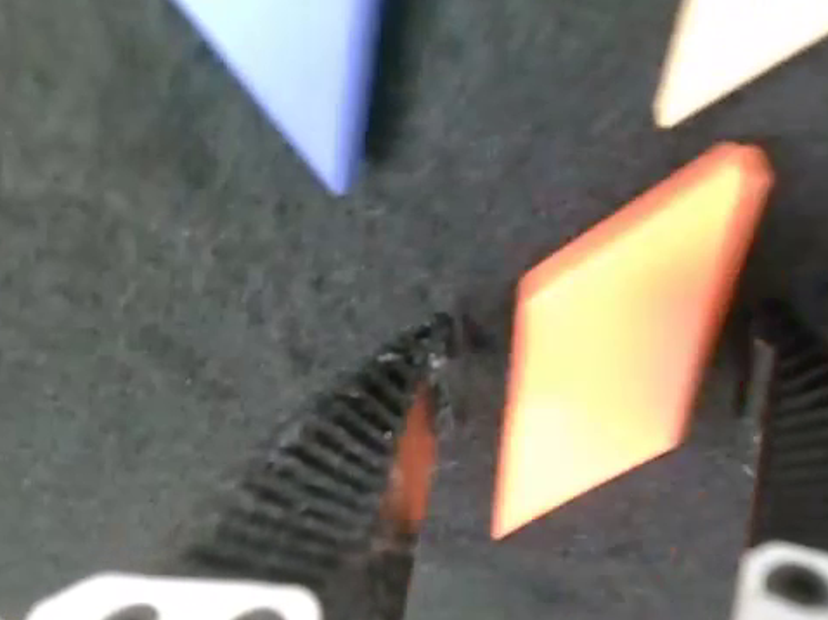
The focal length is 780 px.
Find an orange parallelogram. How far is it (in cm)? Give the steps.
Position in the image: (622, 310)
Endpoints: (518, 305), (703, 369)
Apparent size = sqrt((703 - 518)**2 + (369 - 305)**2) = 196 px
True size ~ 2.8 cm
Distance from the camera = focal length * true size / apparent size = 780 * 2.8 / 196 = 11.1 cm
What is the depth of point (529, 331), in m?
0.111
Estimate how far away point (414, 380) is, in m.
0.109
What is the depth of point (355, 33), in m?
0.089
